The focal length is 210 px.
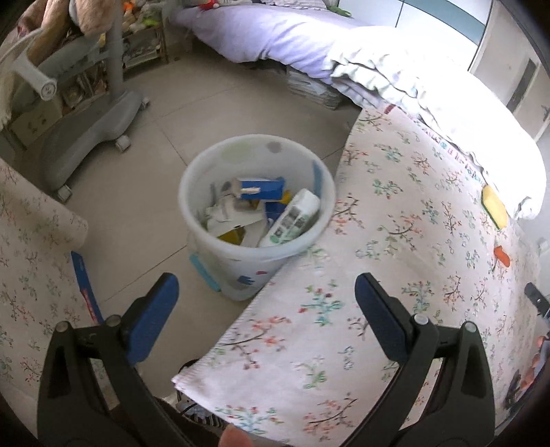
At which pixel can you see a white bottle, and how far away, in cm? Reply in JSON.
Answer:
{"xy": [292, 218], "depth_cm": 25.7}

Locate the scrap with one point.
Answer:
(501, 255)

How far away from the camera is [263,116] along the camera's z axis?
787 millimetres

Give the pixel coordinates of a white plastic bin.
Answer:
(256,248)

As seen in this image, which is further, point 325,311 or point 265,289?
point 265,289

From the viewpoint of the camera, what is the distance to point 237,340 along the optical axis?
0.538 ft

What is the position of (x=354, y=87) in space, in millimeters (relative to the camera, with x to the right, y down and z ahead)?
(242, -355, 470)

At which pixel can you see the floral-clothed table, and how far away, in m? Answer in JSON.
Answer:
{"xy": [395, 275], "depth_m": 0.192}

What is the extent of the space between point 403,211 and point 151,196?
627 mm

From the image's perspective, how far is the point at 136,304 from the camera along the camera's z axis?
0.071 m

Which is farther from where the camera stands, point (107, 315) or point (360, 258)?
point (107, 315)

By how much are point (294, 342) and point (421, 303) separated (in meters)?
0.154

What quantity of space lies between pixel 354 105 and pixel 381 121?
77.2 cm

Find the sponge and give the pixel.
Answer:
(494, 206)

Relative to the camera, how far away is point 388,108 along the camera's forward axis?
345mm

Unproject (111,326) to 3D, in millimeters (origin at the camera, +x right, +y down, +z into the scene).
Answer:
(-58, 41, 55)

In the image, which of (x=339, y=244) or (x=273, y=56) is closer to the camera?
(x=339, y=244)

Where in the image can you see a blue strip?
(86,289)

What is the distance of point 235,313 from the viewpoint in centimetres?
44.5

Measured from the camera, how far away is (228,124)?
74.5 cm

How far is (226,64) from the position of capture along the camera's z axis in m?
1.053

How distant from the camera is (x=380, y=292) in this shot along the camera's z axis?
0.269 ft

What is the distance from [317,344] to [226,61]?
1465 millimetres
